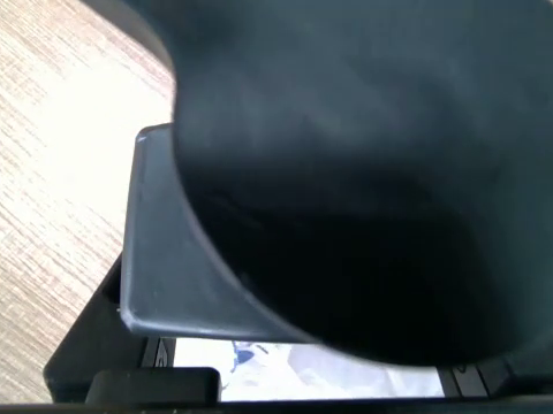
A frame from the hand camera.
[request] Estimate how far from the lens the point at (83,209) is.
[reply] Approximately 22.7 cm
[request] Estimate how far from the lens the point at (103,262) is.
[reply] Approximately 22.5 cm
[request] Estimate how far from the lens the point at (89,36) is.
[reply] Approximately 24.8 cm
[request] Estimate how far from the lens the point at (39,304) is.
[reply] Approximately 21.0 cm
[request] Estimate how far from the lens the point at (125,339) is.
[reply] Approximately 7.6 cm
